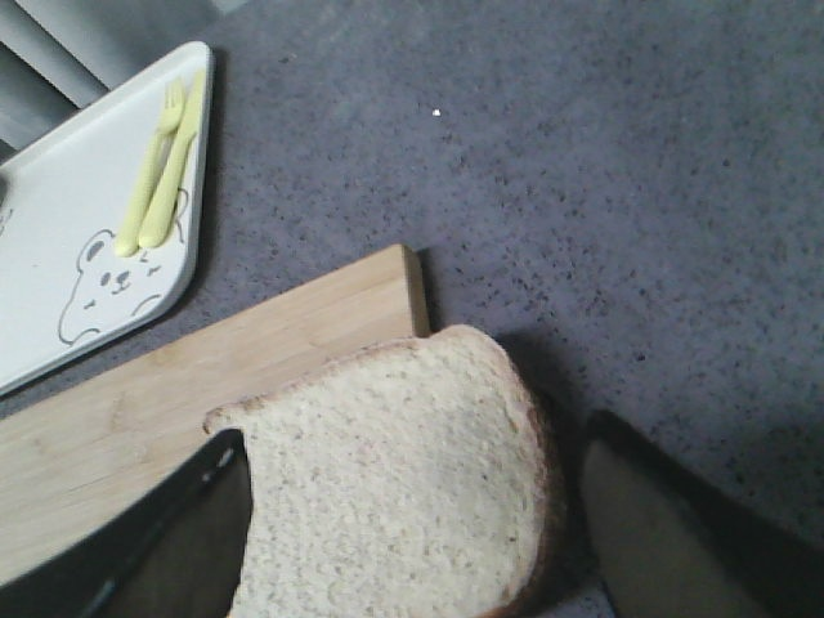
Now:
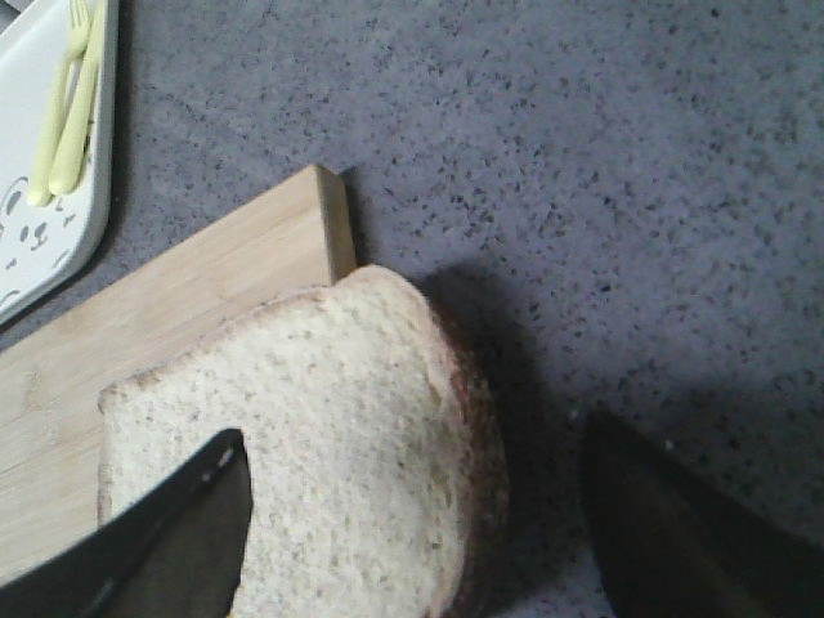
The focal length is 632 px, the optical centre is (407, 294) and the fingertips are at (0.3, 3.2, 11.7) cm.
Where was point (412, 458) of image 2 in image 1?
[494, 472]
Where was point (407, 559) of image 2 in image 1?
[489, 549]
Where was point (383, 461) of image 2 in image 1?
[469, 474]
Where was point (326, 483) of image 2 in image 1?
[419, 490]
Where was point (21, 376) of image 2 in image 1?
[106, 402]
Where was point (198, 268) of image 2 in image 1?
[291, 319]
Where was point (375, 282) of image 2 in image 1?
[463, 337]
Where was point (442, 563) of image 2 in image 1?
[519, 552]
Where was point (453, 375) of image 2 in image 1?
[529, 410]
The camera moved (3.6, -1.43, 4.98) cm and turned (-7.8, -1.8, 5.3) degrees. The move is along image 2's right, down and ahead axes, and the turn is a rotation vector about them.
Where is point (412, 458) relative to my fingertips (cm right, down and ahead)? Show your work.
Match in image 1: (494, 472)
Lens distortion: small
With the camera's turn undone = (494, 472) rotated by (7.8, 1.8, -5.3) degrees = (523, 373)
Parallax in x = 523 − 412 = 111 px
Pixels from centre = 523 − 407 = 116 px
Depth = (focal length × move right − pixels from centre × move ahead) ÷ parallax = (632 × 3.6 − 116 × 4.98) ÷ 111 = (2275.2 − 577.68) ÷ 111 = 1697.52 ÷ 111 = 15.3 cm
Right of the camera = (x − centre x) × depth ÷ focal length = (412 − 407) × 15.3 ÷ 632 = 0.1 cm
Down from the camera = (y − centre y) × depth ÷ focal length = (458 − 294) × 15.3 ÷ 632 = 4.0 cm
Offset = (right, down, depth) − fingertips = (0.1, 4.0, 15.3) − (0.3, 3.2, 11.7) = (-0.2, 0.8, 3.6) cm
Between the fingers? no
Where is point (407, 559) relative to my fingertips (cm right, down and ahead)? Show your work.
Match in image 1: (489, 549)
Lens distortion: small
With the camera's turn undone = (489, 549) rotated by (7.8, 1.8, -5.3) degrees = (524, 446)
Parallax in x = 524 − 407 = 117 px
Pixels from centre = 524 − 407 = 117 px
Depth = (focal length × move right − pixels from centre × move ahead) ÷ parallax = (632 × 3.6 − 117 × 4.98) ÷ 117 = (2275.2 − 582.66) ÷ 117 = 1692.54 ÷ 117 = 14.5 cm
Right of the camera = (x − centre x) × depth ÷ focal length = (407 − 407) × 14.5 ÷ 632 = 0.0 cm
Down from the camera = (y − centre y) × depth ÷ focal length = (559 − 294) × 14.5 ÷ 632 = 6.1 cm
Offset = (right, down, depth) − fingertips = (0.0, 6.1, 14.5) − (0.3, 3.2, 11.7) = (-0.3, 2.9, 2.8) cm
Between the fingers? no
